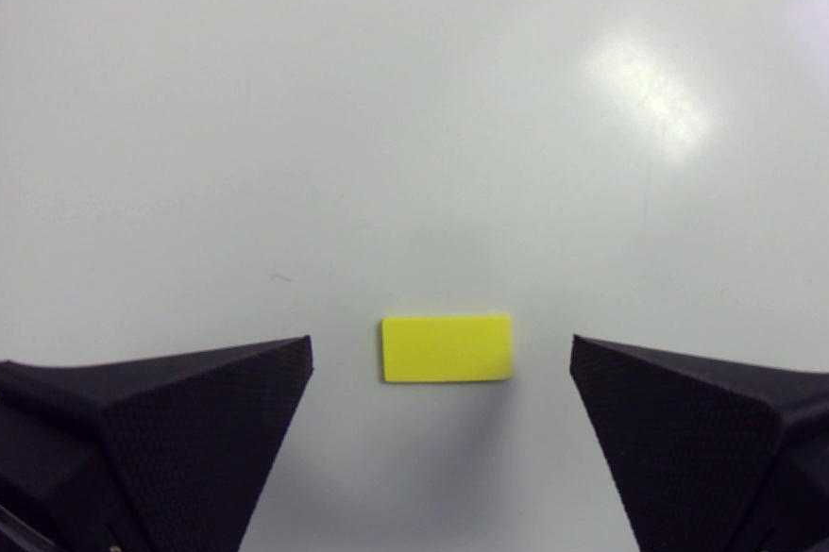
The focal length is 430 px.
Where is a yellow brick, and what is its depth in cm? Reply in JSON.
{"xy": [447, 348], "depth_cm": 13.6}
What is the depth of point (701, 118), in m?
0.137
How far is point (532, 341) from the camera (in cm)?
13.8
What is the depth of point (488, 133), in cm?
14.1
